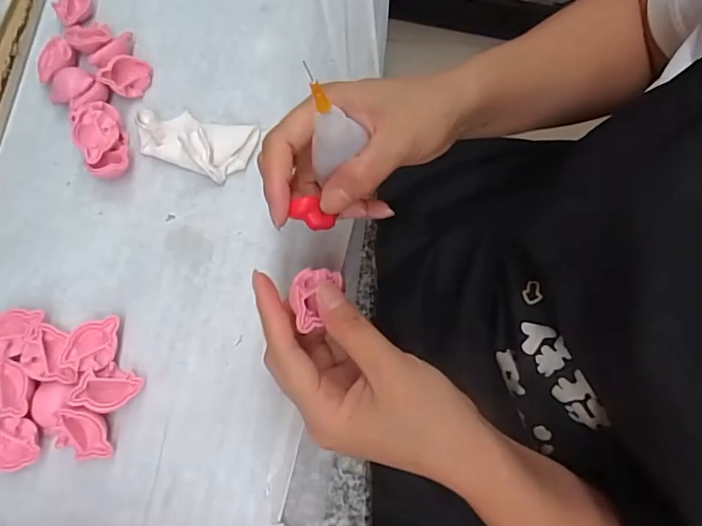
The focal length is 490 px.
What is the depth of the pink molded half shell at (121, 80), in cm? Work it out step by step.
Edges: (109, 60), (145, 93)
Physical size ≈ 3.4 cm
Size in the image = √((145 - 109)² + (93 - 60)²) = 49 px
Depth = focal length · physical size / size in the image = 490 · 3.4 / 49 = 34.0 cm
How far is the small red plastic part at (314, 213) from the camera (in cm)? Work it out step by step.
Edges: (288, 216), (337, 216)
Physical size ≈ 2.3 cm
Size in the image = 337 - 288 = 49 px
Depth = focal length · physical size / size in the image = 490 · 2.3 / 49 = 23.0 cm
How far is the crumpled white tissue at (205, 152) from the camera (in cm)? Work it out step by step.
Edges: (134, 125), (256, 150)
Physical size ≈ 8.3 cm
Size in the image = √((256 - 134)² + (150 - 125)²) = 125 px
Depth = focal length · physical size / size in the image = 490 · 8.3 / 125 = 32.5 cm
